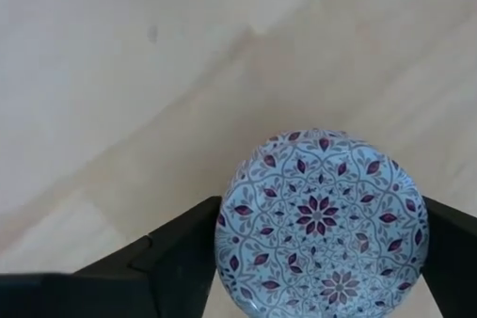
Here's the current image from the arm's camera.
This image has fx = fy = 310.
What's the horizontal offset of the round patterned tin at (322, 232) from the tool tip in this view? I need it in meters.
0.001 m right
